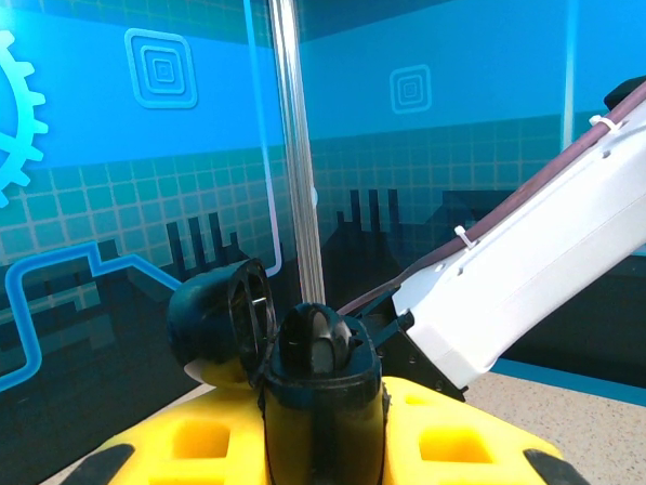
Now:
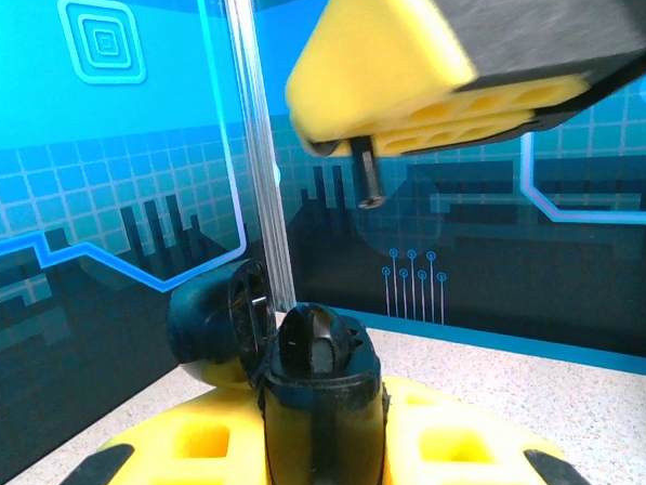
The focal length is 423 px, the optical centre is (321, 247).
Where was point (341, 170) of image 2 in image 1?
[377, 194]
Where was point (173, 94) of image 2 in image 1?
[221, 118]
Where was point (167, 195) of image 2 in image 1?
[209, 213]
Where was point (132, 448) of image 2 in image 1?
on the gripper
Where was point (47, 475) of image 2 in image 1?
hidden
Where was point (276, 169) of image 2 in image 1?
[313, 191]
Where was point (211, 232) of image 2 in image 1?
[249, 249]
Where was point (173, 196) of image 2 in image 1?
[215, 214]
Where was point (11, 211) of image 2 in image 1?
[70, 222]
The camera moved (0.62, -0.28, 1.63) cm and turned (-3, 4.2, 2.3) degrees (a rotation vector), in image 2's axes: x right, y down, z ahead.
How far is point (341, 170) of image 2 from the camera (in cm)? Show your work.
Match in image 1: (377, 194)
Lens distortion: small
Corrected for the turn = (377, 194) rotated by (3, -4.2, -2.3) degrees = (343, 170)
Shift in x = 343 - 341 = 2 px, too small to triangulate
Estimated depth ≈ 80.6 cm
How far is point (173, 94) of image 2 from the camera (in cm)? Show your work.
Match in image 1: (221, 118)
Lens distortion: small
Corrected for the turn = (221, 118) rotated by (3, -4.2, -2.3) degrees = (180, 95)
Shift in x = 180 - 173 = 7 px, too small to triangulate
Estimated depth ≈ 71.5 cm
